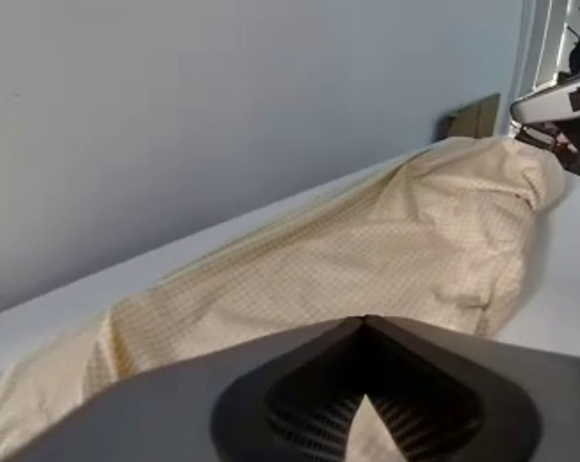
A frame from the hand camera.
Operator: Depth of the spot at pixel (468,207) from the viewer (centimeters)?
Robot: 26.7 centimetres
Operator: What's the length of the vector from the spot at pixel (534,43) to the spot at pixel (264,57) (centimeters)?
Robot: 280.9 centimetres
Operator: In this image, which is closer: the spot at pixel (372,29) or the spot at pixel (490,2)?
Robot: the spot at pixel (372,29)
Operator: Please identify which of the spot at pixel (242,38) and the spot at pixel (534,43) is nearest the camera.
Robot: the spot at pixel (242,38)
